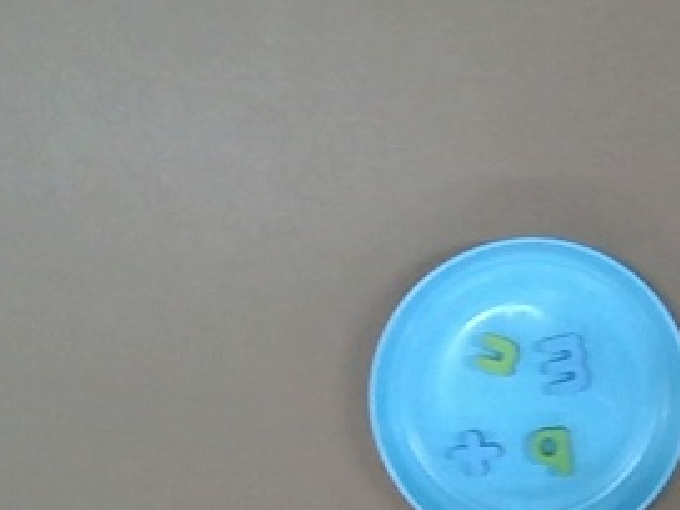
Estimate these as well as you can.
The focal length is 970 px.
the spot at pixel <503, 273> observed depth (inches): 23.7
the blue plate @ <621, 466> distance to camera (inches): 23.4
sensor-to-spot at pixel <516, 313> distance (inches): 23.8
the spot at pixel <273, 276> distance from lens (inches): 24.9
